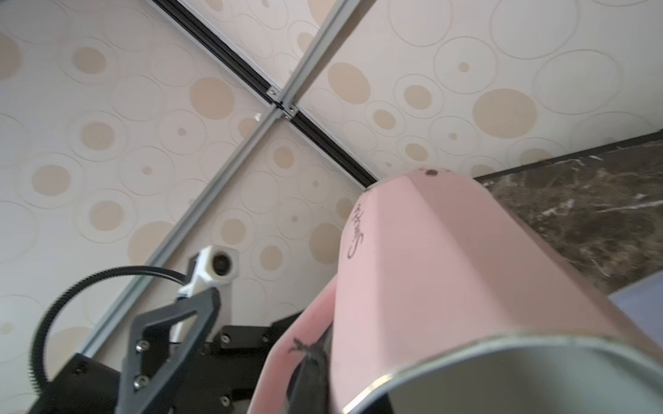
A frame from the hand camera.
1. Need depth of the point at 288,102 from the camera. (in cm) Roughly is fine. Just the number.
76
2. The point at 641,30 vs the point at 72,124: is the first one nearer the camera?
yes
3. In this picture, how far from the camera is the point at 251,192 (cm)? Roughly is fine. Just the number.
77
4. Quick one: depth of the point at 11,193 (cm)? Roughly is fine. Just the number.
57
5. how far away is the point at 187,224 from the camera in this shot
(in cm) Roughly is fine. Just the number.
68
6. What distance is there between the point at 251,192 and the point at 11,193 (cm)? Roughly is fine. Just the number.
43
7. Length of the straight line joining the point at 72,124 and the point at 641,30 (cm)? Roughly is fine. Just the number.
94
